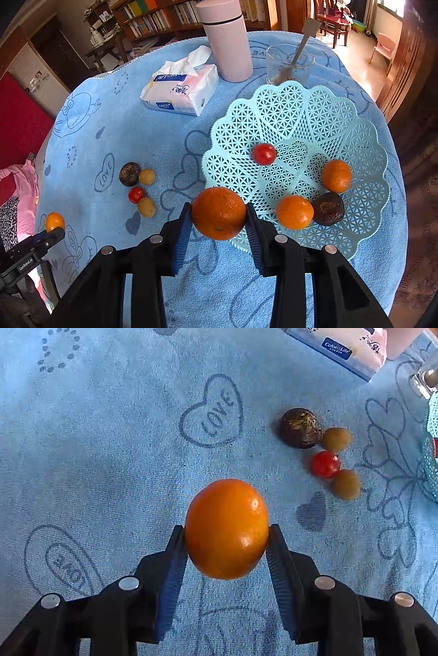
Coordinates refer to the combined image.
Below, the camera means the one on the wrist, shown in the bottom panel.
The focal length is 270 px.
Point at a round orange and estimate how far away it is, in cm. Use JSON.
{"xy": [226, 528], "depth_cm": 10.3}
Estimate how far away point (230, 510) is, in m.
0.105
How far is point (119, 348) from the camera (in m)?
0.248
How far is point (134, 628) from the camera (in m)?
0.064
